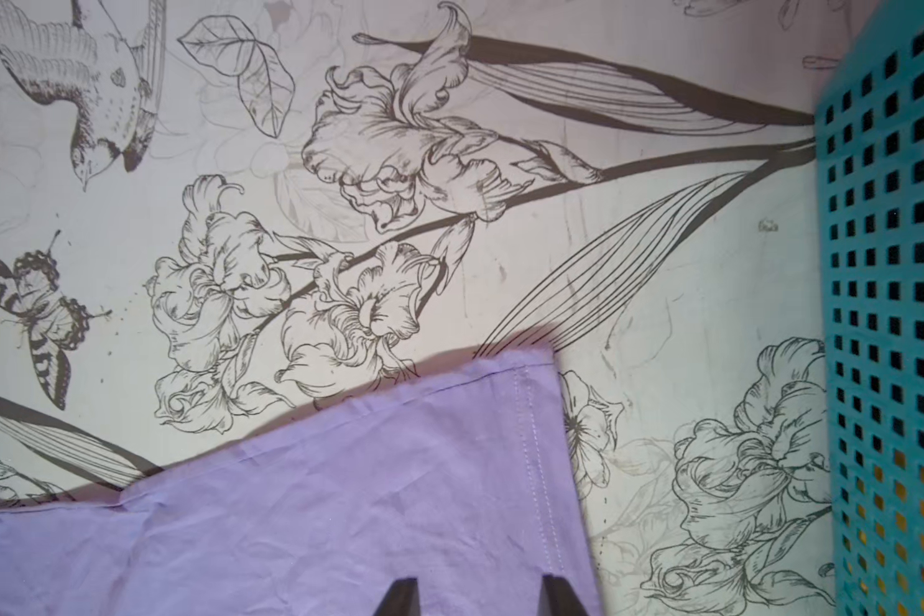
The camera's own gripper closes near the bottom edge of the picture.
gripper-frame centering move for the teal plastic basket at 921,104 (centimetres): right: 11.9, up: 9.6
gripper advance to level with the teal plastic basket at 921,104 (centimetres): 7.0
